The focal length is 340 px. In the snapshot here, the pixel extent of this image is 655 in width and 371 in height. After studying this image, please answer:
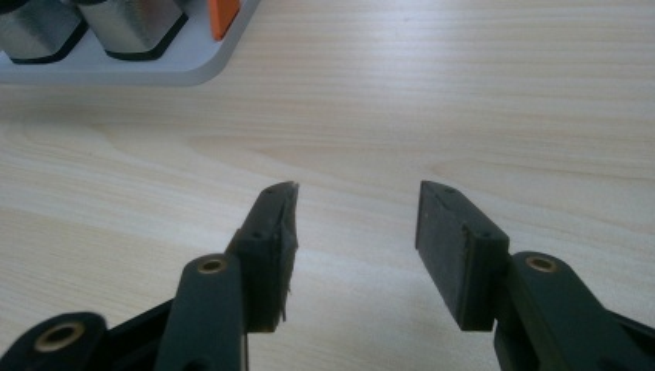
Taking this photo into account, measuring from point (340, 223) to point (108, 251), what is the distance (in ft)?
0.423

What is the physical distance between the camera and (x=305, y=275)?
6.11 inches

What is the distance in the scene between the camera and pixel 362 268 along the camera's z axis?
0.498ft

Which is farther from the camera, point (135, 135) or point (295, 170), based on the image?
point (135, 135)

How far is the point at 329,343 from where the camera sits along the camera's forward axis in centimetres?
13.9

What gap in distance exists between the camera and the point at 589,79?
16.7 centimetres

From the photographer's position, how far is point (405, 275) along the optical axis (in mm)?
146

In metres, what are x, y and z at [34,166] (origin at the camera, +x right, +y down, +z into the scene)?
(-0.201, -0.013, 0.229)

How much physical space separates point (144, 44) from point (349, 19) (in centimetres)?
14.4

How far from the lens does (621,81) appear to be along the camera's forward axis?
164 millimetres

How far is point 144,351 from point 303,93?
173 millimetres

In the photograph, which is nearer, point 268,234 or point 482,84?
point 268,234

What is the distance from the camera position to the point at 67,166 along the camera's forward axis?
22.3 cm

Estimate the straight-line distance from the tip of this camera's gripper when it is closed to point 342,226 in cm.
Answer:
5.3

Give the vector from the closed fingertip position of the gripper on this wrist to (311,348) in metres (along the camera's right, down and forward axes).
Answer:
(-0.015, 0.061, 0.027)

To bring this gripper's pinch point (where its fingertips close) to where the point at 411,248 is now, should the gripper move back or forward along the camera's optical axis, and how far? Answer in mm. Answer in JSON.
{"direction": "forward", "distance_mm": 39}

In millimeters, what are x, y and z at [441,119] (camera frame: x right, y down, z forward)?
(61, -35, 179)

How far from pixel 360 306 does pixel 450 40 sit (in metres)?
0.164

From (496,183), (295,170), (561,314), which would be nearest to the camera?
(561,314)

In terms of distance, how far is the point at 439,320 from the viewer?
0.444 ft

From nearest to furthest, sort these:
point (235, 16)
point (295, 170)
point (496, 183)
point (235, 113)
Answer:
point (496, 183) < point (295, 170) < point (235, 113) < point (235, 16)

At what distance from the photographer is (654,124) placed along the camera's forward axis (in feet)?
0.494

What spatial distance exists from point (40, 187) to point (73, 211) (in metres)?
0.039

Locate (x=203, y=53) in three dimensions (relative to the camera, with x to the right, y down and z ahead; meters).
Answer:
(-0.085, -0.091, 0.230)

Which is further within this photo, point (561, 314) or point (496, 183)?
point (496, 183)

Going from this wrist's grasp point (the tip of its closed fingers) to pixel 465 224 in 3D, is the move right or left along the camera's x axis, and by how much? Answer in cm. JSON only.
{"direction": "right", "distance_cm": 2.2}

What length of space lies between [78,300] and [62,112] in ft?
0.517
